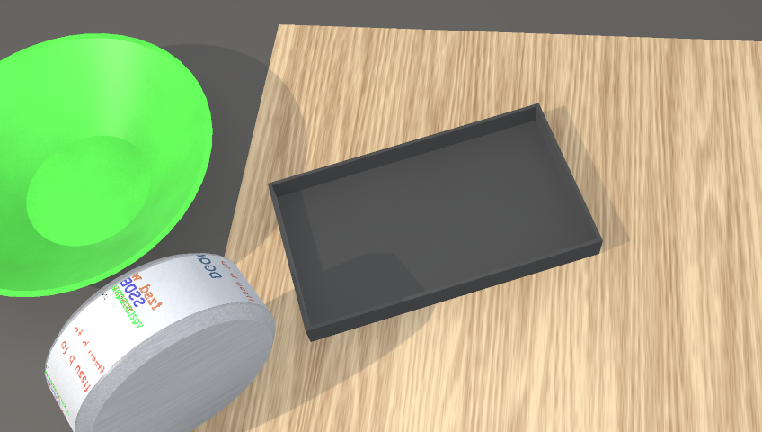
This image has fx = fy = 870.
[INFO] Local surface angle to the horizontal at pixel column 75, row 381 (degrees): 40 deg
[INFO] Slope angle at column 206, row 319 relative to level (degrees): 52 deg
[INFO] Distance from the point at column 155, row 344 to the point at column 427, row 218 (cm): 15 cm
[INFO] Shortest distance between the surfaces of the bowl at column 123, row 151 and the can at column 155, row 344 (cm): 3 cm
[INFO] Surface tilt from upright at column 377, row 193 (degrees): 90 deg
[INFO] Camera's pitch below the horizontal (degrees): 61 deg
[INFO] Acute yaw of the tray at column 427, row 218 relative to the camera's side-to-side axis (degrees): 16 deg
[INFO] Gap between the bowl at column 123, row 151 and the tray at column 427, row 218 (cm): 3 cm
